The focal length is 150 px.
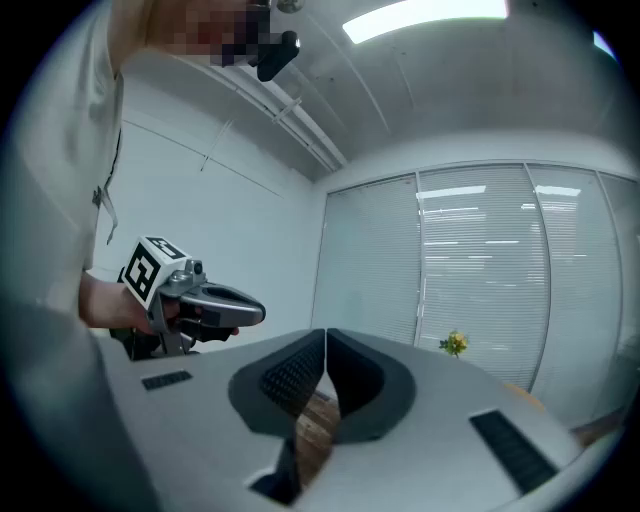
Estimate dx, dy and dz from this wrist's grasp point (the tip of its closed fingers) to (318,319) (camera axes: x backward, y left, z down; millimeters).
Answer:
(-1469, 51, 658)

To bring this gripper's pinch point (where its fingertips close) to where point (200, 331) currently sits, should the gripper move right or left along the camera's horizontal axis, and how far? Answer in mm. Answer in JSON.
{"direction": "left", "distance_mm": 173}

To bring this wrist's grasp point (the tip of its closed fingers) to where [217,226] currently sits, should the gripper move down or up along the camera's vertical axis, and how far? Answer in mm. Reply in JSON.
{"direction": "up", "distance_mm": 290}

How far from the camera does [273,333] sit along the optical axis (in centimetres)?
138.7

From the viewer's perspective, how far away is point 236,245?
121.0 cm

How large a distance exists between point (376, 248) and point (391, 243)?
5.69 inches

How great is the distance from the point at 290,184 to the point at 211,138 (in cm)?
99.9

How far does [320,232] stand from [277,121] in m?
1.29

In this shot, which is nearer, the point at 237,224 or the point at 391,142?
the point at 237,224

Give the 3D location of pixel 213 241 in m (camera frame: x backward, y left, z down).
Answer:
(-1.065, 0.898, -0.109)

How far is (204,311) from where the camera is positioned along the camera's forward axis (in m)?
0.15

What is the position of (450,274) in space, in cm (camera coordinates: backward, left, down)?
(-93.4, -95.5, 14.9)

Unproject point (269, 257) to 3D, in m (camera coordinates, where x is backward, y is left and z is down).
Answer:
(-1.445, 0.539, 0.027)

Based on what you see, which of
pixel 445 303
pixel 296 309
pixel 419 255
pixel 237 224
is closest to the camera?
pixel 445 303

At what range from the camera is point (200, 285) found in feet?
0.63

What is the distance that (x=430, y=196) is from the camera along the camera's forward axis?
1.12 meters

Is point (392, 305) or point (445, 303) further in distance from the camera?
point (392, 305)

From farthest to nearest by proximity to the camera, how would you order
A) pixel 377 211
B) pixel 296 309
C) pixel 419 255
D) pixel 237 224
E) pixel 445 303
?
pixel 296 309, pixel 377 211, pixel 237 224, pixel 419 255, pixel 445 303

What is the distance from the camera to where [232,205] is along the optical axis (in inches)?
47.25

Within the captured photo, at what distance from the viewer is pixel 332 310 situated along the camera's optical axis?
1496mm

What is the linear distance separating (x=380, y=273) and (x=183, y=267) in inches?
52.11

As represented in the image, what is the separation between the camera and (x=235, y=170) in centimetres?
121.9

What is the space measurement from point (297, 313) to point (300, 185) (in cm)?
158.7

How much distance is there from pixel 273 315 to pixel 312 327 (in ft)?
1.56

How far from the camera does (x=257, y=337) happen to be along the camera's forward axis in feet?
4.17

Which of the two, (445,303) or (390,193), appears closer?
(445,303)

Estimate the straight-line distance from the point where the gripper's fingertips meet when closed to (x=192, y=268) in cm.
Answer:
20.6
